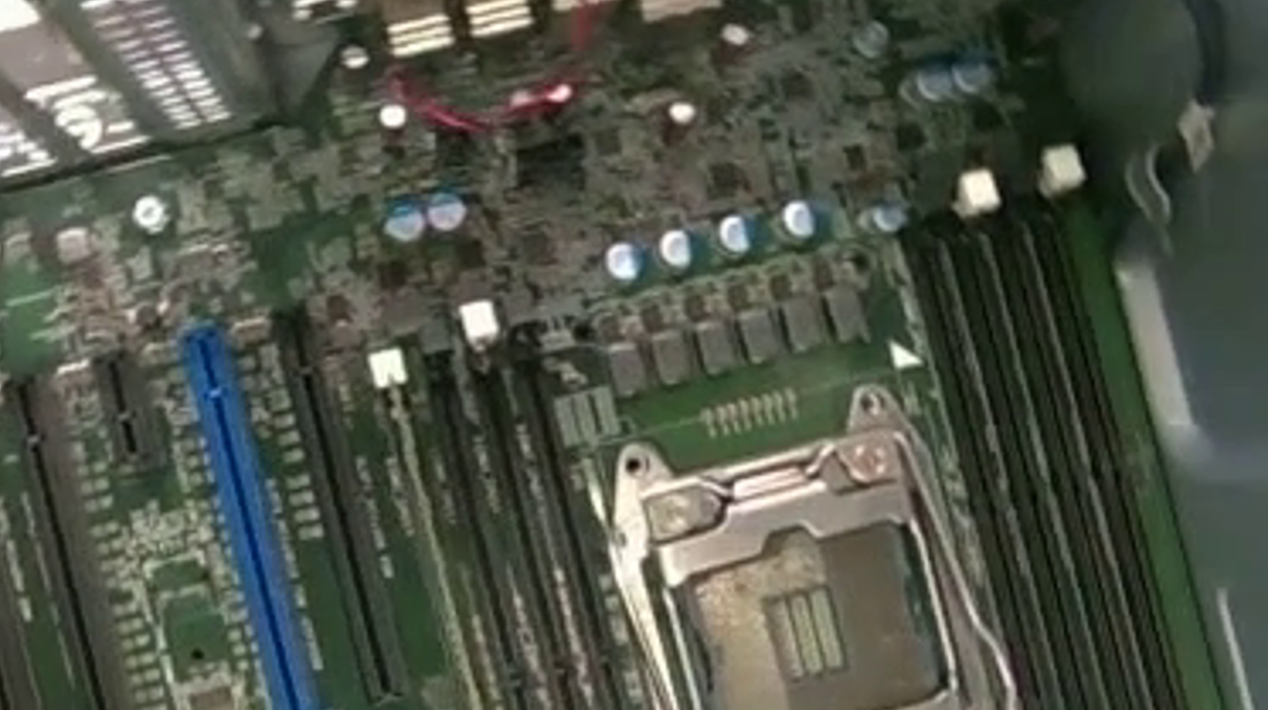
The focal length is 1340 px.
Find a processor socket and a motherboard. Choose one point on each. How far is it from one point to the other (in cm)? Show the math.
Processor socket: pixel (834, 681), depth ≈ 30.4 cm
Motherboard: pixel (321, 528), depth ≈ 29.7 cm
Gap across the image ≈ 12.1 cm
Depth gap = 30.4 - 29.7 = 0.7 cm
Total distance = sqrt(gap across the image^2 + depth gap^2) = sqrt(12.1^2 + 0.7^2) = 12.1 cm
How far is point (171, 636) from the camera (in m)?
0.303
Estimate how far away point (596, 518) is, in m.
0.305
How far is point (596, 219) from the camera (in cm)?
30.9
